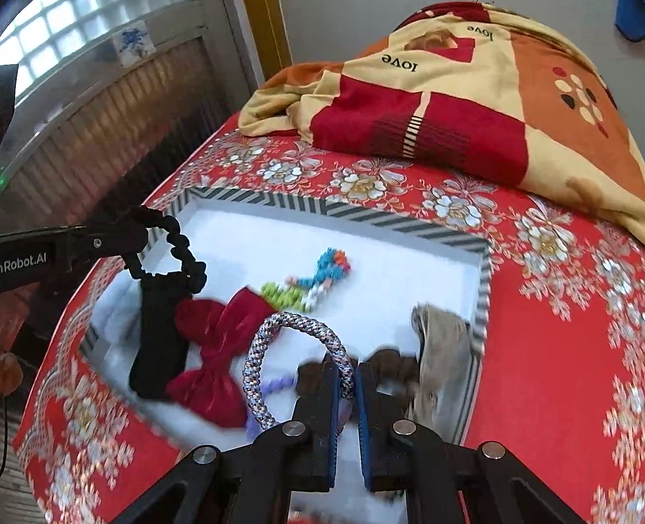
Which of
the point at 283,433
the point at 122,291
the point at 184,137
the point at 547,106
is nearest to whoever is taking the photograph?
the point at 283,433

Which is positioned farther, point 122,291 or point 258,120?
point 258,120

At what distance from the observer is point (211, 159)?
0.421m

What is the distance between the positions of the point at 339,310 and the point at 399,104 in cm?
28.9

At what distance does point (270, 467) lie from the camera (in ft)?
0.188

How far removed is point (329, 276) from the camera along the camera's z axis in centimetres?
23.3

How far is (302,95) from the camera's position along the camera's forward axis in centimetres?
40.5

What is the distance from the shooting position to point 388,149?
326 millimetres

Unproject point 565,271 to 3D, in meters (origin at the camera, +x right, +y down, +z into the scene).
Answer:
(0.245, 0.000, 0.214)

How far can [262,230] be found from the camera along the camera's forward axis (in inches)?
11.56

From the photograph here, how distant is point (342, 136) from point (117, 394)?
370 mm

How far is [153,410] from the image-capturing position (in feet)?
0.628

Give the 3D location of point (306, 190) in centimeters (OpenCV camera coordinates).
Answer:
(-1.9, -8.3, 32.7)

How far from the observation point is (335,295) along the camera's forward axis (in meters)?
0.234

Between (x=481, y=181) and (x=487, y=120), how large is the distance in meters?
0.081

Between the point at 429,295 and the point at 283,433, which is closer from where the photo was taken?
the point at 283,433

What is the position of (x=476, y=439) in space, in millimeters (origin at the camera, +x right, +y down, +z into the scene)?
(107, 121, 149)

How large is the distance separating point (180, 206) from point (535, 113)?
18.61 inches

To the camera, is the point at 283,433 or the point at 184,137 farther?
the point at 184,137

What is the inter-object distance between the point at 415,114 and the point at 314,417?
35.0cm

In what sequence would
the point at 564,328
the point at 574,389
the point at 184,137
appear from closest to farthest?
the point at 574,389, the point at 564,328, the point at 184,137

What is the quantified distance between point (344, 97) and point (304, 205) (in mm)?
213

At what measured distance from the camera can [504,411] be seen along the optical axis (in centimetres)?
15.6
